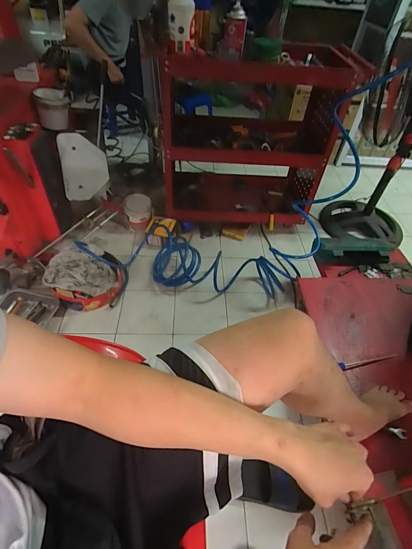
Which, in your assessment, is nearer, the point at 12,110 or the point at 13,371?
the point at 13,371

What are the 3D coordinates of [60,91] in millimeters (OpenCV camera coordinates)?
(-541, -682, 1140)

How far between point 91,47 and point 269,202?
42.78 inches

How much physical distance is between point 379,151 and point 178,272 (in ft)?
4.599

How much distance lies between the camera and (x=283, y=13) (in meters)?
1.890

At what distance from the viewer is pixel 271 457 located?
335 millimetres

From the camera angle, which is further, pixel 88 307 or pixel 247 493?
pixel 88 307

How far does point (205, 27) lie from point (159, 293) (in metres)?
0.931

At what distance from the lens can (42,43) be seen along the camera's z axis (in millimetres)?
2008

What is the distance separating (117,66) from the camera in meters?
1.664

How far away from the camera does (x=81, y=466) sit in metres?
0.362

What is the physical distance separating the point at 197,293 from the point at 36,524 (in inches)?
36.49

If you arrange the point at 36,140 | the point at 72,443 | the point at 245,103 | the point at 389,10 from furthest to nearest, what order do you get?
1. the point at 245,103
2. the point at 389,10
3. the point at 36,140
4. the point at 72,443

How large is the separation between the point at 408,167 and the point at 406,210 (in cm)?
37.6

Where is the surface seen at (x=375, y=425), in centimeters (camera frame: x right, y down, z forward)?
(37.6, 33.6, 67.8)

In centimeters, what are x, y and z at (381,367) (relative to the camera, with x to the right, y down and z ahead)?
(48.6, 25.8, 84.7)

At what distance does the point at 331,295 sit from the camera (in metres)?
1.011

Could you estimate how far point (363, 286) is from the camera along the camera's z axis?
1038 millimetres

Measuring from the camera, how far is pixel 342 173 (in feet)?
6.017

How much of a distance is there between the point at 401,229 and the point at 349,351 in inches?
33.03

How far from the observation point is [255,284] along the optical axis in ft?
4.100

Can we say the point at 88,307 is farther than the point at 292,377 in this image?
Yes

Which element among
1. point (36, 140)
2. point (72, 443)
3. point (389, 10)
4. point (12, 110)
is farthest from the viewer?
point (389, 10)
